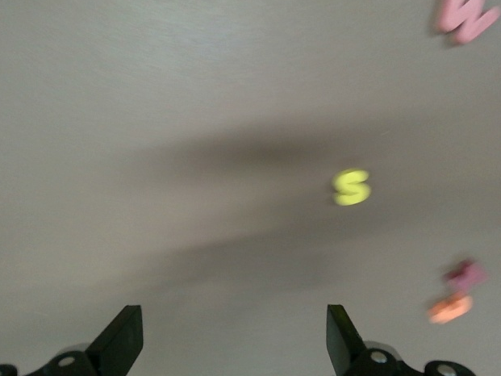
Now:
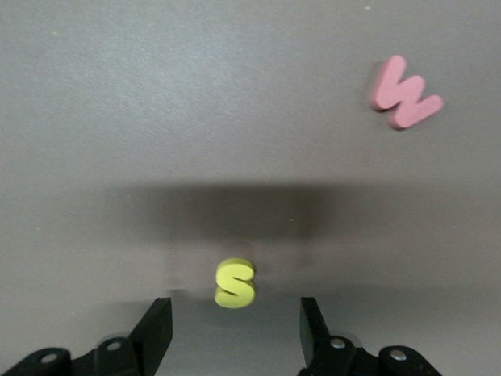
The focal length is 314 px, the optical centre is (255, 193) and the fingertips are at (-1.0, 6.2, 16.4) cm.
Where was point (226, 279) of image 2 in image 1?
[342, 185]
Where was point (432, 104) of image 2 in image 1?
[491, 15]
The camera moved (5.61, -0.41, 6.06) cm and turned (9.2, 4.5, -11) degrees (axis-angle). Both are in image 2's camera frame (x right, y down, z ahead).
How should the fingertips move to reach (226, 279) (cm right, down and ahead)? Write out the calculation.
Same point in image 1: (342, 185)
Lens distortion: small
With the camera's turn undone = (342, 185) rotated by (-9.2, -4.5, 11) degrees = (312, 249)
Shift in x = 312 - 226 = 86 px
Pixels from centre = 312 - 255 = 57 px
Depth = (focal length · move right - pixels from centre · move ahead) / shift = (314 · 5.61 - 57 · 6.06) / 86 = (1761.54 - 345.42) / 86 = 1416.12 / 86 = 16.5 cm
Right of the camera = (x - centre x) · depth / focal length = (226 - 255) · 16.5 / 314 = -1.5 cm
Down from the camera = (y - centre y) · depth / focal length = (279 - 193) · 16.5 / 314 = 4.5 cm
Offset = (right, down, depth) - fingertips = (-1.5, 4.5, 16.5) - (-1.0, 6.2, 16.4) = (-0.5, -1.7, 0.1) cm
Would closing now pinch that exact spot? maybe
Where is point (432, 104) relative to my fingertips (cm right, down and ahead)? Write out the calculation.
Same point in image 1: (491, 15)
Lens distortion: small
With the camera's turn undone = (491, 15) rotated by (-9.2, -4.5, 11) degrees = (463, 123)
Shift in x = 463 - 432 = 31 px
Pixels from centre = 463 - 255 = 208 px
Depth = (focal length · move right - pixels from centre · move ahead) / shift = (314 · 5.61 - 208 · 6.06) / 31 = (1761.54 - 1260.48) / 31 = 501.06 / 31 = 16.2 cm
Right of the camera = (x - centre x) · depth / focal length = (432 - 255) · 16.2 / 314 = 9.1 cm
Down from the camera = (y - centre y) · depth / focal length = (104 - 193) · 16.2 / 314 = -4.6 cm
Offset = (right, down, depth) - fingertips = (9.1, -4.6, 16.2) - (-1.0, 6.2, 16.4) = (10.1, -10.8, -0.2) cm
Would closing now pinch that exact spot? no
